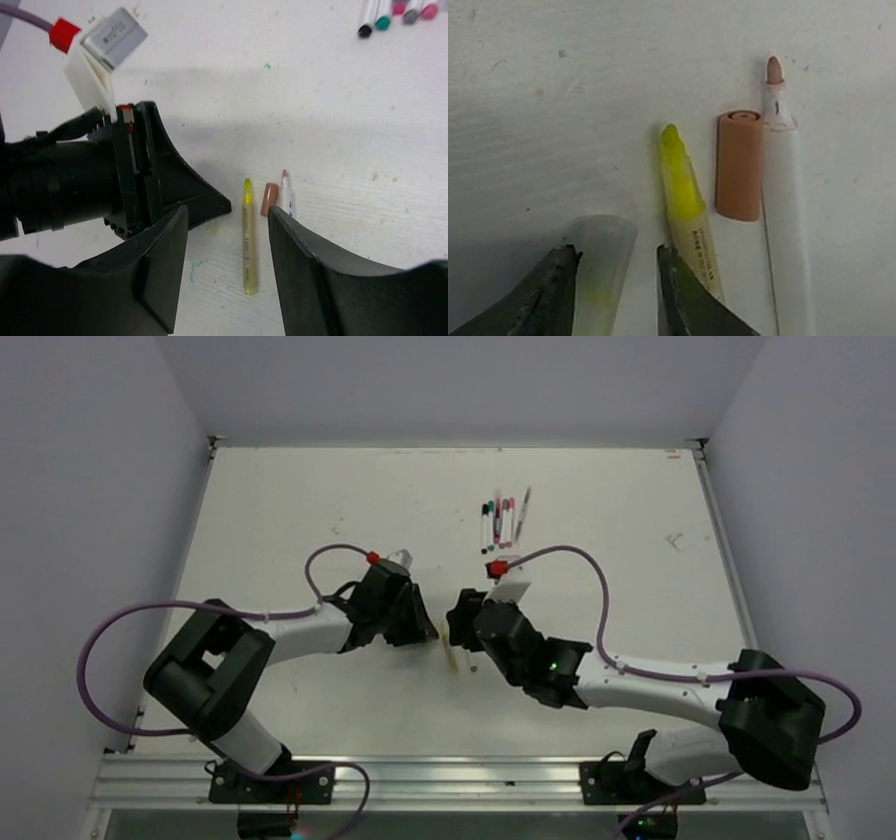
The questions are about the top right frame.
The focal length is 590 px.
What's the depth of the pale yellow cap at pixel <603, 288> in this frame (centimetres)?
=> The camera is 16.0 centimetres from the pale yellow cap at pixel <603, 288>.
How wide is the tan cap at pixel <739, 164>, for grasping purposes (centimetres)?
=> 1.3 centimetres or so.
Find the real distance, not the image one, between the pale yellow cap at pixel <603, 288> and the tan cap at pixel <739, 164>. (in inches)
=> 2.0 inches or so.
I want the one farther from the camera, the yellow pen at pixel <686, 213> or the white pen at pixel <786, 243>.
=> The white pen, it's more distant.
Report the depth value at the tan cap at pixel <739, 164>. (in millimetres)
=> 164 millimetres, roughly.
